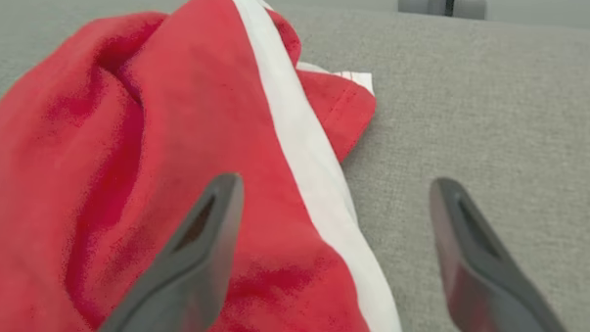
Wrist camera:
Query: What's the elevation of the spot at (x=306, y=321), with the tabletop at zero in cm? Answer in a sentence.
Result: The spot at (x=306, y=321) is 3.1 cm above the tabletop.
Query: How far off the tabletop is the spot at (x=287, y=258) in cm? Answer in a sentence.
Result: Relative to the tabletop, the height of the spot at (x=287, y=258) is 4.2 cm.
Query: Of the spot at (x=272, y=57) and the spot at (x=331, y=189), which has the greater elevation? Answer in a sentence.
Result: Of the spot at (x=272, y=57) and the spot at (x=331, y=189), the spot at (x=272, y=57) is higher.
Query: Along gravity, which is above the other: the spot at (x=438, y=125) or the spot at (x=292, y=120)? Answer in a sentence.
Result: The one that's higher is the spot at (x=292, y=120).
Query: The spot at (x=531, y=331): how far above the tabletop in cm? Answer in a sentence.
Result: The spot at (x=531, y=331) is 8.5 cm above the tabletop.
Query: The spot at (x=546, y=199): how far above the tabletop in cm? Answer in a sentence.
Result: The spot at (x=546, y=199) is 0.0 cm above the tabletop.
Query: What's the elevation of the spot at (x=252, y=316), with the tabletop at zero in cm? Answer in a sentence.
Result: Measured up from the tabletop, the spot at (x=252, y=316) is at 3.5 cm.
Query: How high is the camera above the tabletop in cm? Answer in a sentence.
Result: The lens's height over the tabletop is 15.3 cm.
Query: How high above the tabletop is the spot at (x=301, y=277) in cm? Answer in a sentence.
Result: Measured up from the tabletop, the spot at (x=301, y=277) is at 3.6 cm.
